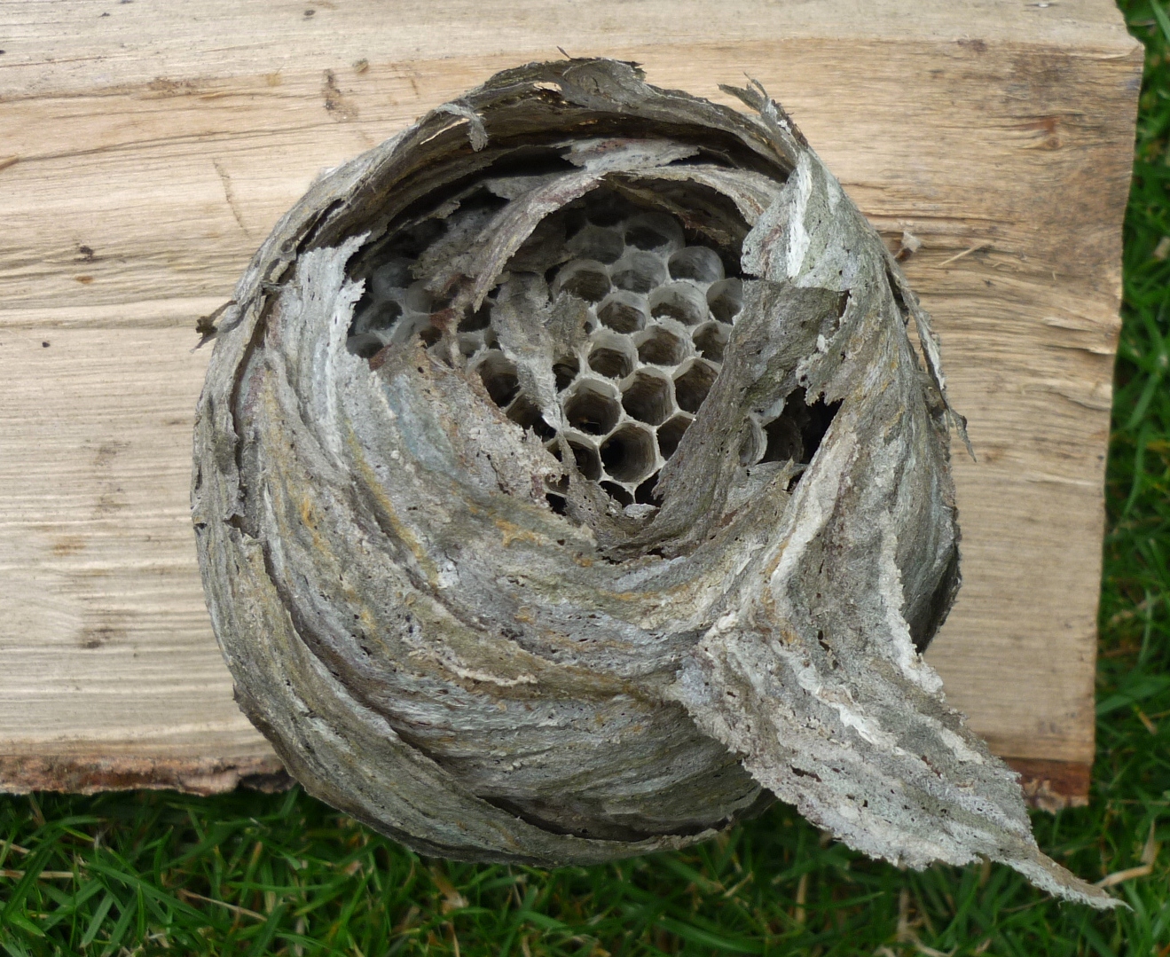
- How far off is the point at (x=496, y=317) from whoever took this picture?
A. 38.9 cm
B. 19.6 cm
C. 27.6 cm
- B
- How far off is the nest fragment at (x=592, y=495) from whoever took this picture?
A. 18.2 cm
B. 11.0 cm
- A
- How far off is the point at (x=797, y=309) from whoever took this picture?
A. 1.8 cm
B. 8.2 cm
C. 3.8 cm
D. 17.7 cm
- D
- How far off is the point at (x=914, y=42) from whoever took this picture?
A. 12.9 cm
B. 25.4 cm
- B
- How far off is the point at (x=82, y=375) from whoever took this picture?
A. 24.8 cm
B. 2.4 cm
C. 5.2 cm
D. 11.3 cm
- A
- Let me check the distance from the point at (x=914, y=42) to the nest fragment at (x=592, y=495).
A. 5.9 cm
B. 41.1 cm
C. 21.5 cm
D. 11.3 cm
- D
